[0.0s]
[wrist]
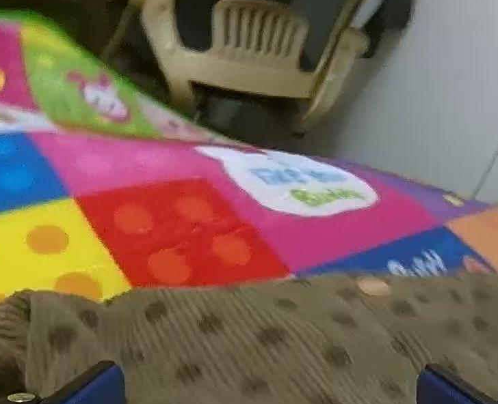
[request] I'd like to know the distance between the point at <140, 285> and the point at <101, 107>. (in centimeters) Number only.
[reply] 46.5
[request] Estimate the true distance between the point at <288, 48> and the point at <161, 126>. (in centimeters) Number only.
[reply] 34.5
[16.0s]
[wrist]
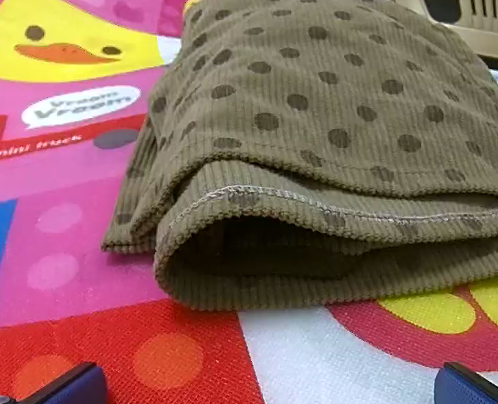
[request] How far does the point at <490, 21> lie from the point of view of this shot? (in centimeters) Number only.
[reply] 85.8
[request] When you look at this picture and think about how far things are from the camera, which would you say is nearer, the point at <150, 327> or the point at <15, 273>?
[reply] point at <150, 327>
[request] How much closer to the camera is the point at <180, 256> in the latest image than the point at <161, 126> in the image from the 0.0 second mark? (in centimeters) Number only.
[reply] 55.4
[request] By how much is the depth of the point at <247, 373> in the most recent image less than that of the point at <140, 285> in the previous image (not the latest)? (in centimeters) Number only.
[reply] 9.1
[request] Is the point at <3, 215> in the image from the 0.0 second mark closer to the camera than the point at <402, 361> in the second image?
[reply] No.
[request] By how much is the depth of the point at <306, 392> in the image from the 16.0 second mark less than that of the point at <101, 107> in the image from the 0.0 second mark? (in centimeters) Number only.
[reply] 50.9
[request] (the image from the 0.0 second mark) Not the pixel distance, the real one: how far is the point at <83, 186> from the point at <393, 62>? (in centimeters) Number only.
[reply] 89.4
